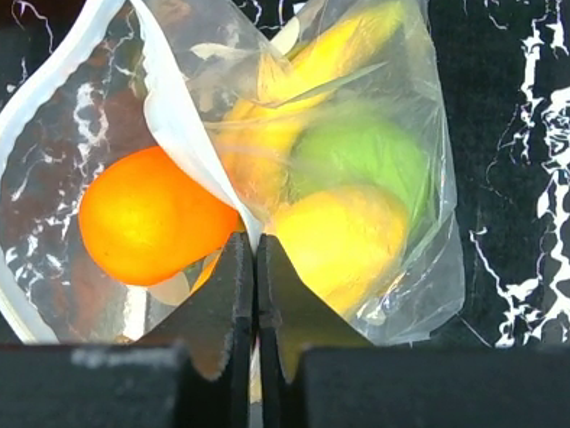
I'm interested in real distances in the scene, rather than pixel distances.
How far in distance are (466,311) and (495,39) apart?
0.562 feet

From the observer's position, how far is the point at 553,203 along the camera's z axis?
13.96 inches

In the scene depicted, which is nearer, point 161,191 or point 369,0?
point 161,191

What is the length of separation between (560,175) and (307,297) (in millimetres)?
303

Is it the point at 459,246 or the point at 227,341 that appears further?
the point at 459,246

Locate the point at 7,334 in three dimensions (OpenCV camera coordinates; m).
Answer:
(-0.193, 0.084, 0.392)

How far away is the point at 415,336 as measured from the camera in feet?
1.156

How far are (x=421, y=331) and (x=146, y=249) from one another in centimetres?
18.5

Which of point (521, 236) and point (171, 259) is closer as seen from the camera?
point (171, 259)

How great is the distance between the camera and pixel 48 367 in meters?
0.034

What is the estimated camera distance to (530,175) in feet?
1.165

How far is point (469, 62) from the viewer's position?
0.355m

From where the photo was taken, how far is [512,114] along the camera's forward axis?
0.355 m

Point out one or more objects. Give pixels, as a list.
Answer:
- zipper (162, 97)
- bag (32, 184)

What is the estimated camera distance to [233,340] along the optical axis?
0.084 m

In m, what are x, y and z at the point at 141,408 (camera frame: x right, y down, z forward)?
(-0.008, 0.011, 0.033)

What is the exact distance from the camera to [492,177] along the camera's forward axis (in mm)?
357

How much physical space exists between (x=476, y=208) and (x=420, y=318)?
0.078 m
